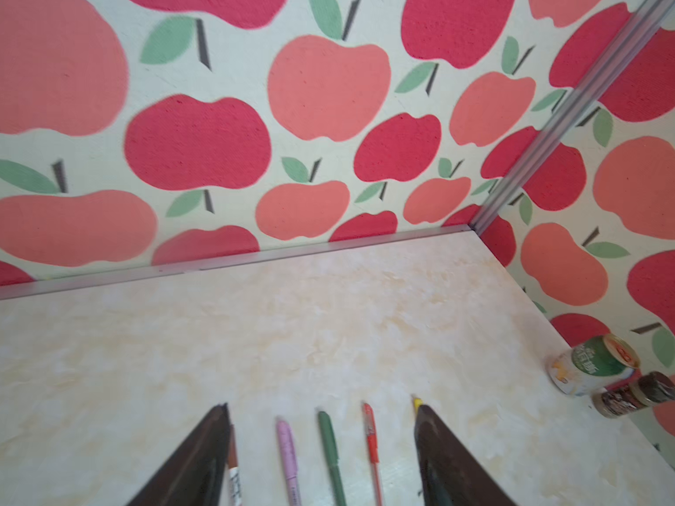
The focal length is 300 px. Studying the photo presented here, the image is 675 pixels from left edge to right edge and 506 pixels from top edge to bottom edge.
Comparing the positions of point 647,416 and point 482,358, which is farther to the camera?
point 647,416

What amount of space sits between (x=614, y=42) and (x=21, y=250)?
3.379 feet

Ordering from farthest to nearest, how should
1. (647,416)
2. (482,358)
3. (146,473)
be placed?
1. (647,416)
2. (482,358)
3. (146,473)

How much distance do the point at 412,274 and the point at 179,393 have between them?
465mm

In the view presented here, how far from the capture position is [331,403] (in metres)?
0.42

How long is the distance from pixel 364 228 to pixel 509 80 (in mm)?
366

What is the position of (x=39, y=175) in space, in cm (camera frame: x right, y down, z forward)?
(-35.4, -8.6, 32.9)

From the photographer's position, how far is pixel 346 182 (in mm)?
550

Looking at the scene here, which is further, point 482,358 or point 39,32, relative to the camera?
point 482,358

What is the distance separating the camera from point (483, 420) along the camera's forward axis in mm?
479

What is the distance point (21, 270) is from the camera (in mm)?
396

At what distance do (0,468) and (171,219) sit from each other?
1.025 ft

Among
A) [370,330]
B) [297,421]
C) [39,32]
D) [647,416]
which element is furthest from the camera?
[647,416]

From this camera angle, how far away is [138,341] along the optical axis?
1.286 feet

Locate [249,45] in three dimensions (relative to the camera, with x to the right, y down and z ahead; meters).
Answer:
(-0.103, -0.226, 0.335)

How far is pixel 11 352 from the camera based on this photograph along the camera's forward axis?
0.34 m

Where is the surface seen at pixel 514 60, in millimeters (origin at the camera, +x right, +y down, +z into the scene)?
(300, -307, 515)

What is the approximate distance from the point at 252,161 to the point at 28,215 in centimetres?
29.0

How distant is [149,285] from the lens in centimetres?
44.6

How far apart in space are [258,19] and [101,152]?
0.24 meters

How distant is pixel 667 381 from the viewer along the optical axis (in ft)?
1.63

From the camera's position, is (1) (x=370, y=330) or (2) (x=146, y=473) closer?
(2) (x=146, y=473)

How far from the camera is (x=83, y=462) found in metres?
0.30
